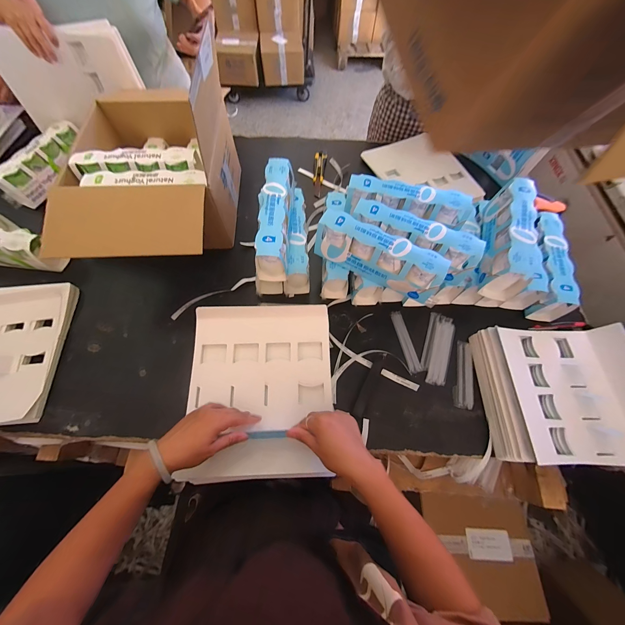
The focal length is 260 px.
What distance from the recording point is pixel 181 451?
0.36 m

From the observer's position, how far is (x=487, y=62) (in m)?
0.19

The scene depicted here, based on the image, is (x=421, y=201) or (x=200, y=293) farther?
(x=200, y=293)

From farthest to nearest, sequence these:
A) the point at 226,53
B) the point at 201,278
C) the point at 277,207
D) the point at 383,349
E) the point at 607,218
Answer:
the point at 226,53, the point at 607,218, the point at 201,278, the point at 383,349, the point at 277,207

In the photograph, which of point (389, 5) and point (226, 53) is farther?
point (226, 53)

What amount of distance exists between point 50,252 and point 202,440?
1.604ft

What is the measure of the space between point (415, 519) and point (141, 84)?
1222 mm

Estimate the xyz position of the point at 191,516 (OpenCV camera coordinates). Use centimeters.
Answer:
(-21.7, 36.7, 47.4)

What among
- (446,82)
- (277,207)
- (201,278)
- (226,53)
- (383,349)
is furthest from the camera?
(226,53)

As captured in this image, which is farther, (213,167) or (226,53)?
(226,53)

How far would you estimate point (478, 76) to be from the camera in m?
0.20

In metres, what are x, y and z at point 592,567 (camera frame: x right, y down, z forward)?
(1.073, 0.976, 1.008)

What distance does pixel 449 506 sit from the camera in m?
0.83

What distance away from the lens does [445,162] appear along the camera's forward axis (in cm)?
85.3

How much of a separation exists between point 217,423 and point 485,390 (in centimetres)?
55.9

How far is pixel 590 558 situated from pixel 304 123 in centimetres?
303.1

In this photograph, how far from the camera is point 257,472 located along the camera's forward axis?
46.2 cm

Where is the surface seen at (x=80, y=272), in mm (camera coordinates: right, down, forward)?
(-602, -104, 685)

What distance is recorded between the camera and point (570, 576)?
1.00m

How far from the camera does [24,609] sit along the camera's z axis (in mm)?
285

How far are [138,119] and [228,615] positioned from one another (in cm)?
100.5

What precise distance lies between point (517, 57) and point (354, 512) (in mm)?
608

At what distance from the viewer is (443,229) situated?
0.54 meters
